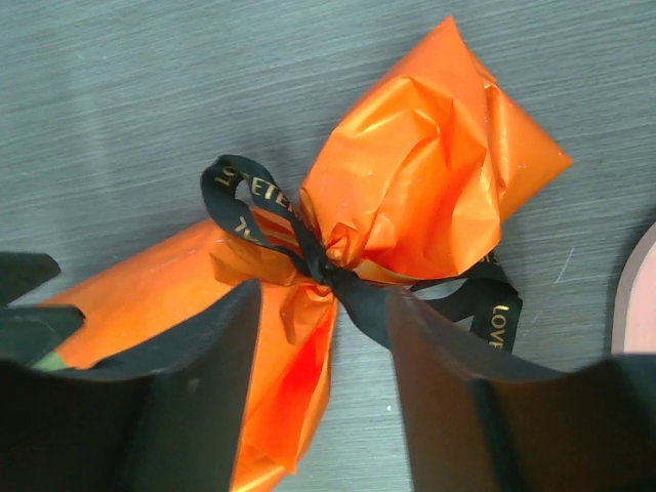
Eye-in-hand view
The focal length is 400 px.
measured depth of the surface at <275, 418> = 24 cm
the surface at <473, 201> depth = 21 cm
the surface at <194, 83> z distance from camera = 30 cm
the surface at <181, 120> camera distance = 30 cm
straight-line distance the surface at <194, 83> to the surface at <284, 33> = 8 cm
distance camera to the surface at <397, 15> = 27 cm
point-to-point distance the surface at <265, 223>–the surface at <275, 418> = 12 cm
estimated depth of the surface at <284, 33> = 28 cm
